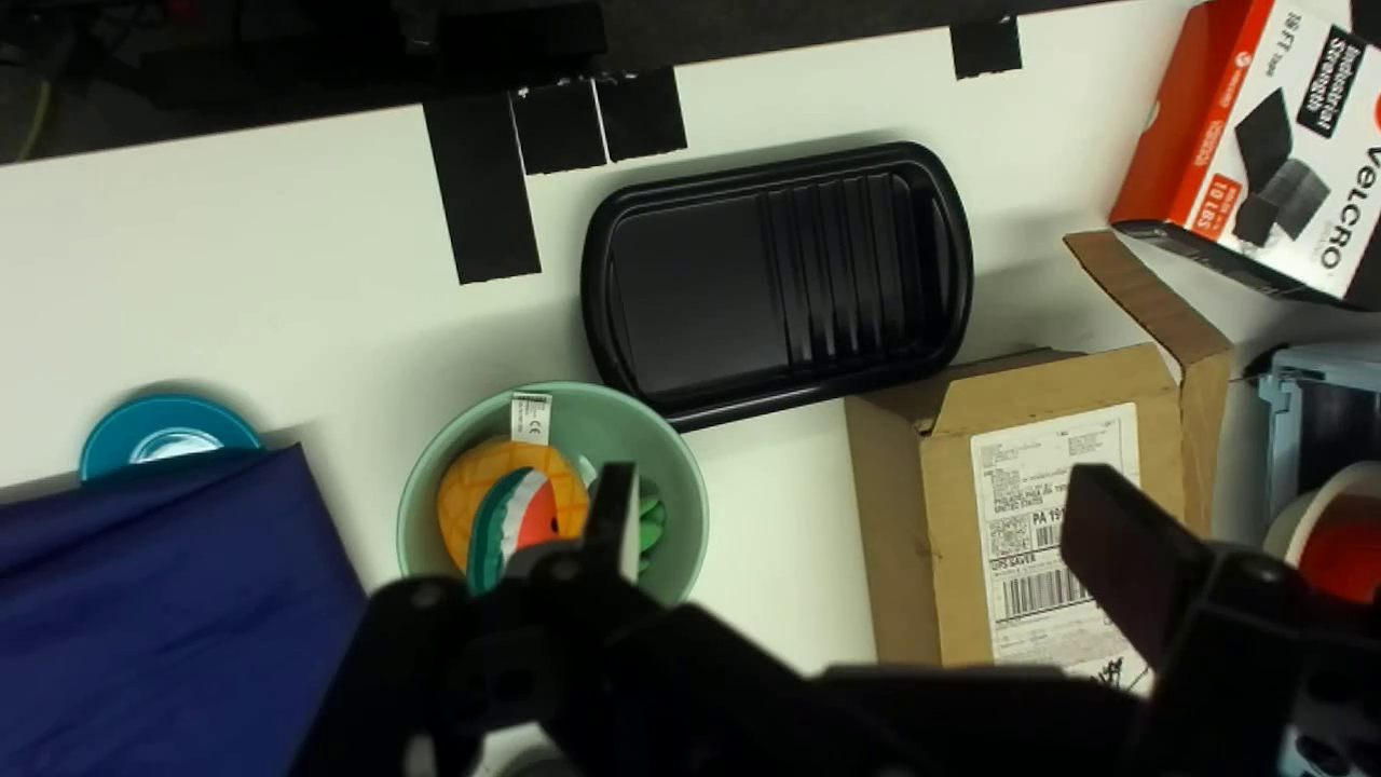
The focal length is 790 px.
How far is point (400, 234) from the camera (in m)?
0.468
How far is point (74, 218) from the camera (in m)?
0.429
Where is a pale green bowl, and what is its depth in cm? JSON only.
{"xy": [606, 427], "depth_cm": 46.8}
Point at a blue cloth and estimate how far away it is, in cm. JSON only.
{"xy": [185, 597], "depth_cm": 45.6}
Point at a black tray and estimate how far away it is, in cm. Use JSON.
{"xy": [779, 273], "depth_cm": 51.4}
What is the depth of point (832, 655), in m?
0.579
